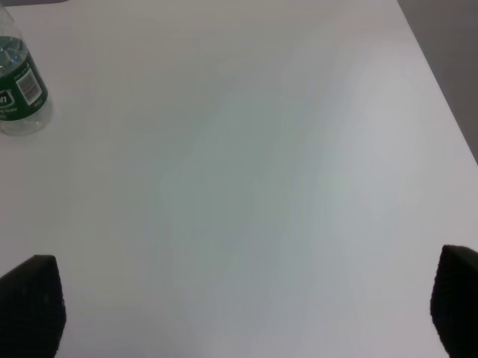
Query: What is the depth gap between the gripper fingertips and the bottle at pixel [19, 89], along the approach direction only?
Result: Approximately 28.6 centimeters.
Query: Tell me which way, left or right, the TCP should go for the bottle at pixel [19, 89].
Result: left
